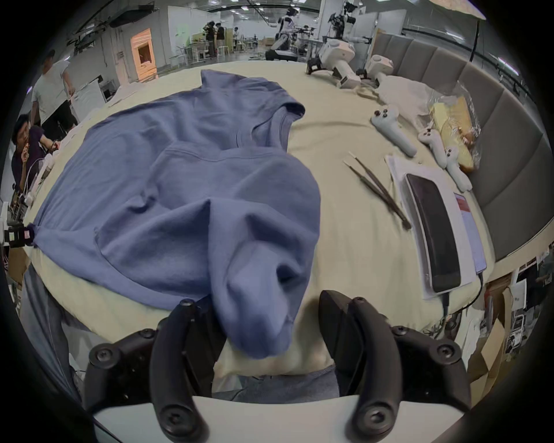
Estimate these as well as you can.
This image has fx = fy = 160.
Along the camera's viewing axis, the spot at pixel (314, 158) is 191 millimetres out.
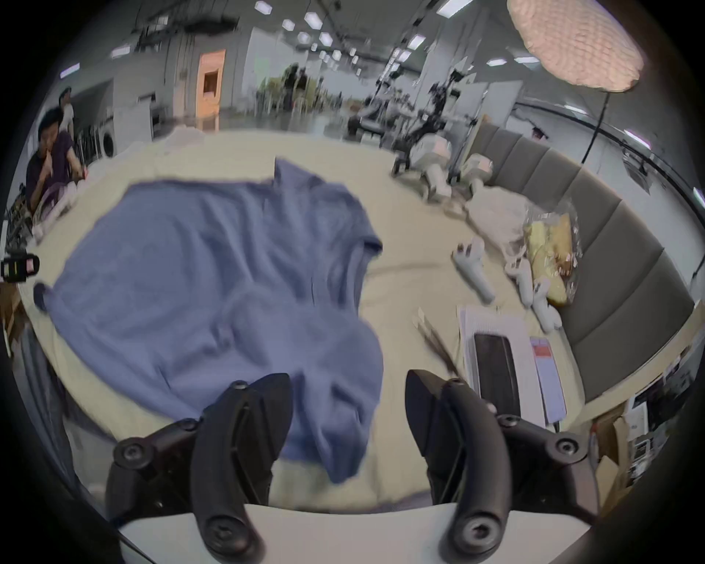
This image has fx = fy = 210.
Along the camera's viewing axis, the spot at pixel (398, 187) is 575 millimetres out.
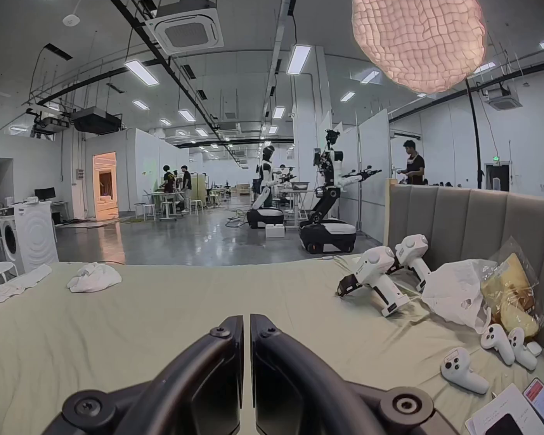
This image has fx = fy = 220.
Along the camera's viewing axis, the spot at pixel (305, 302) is 651 millimetres out.
